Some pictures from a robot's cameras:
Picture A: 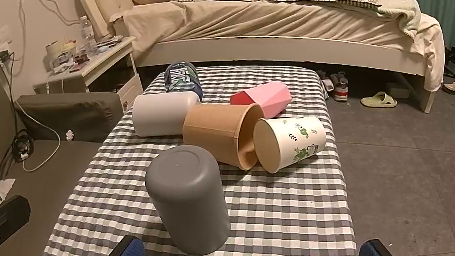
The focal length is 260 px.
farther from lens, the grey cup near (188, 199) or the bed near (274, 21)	the bed
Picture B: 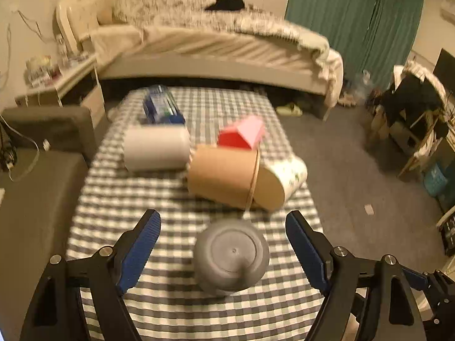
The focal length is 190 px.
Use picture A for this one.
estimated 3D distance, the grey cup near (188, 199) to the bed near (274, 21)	1244mm
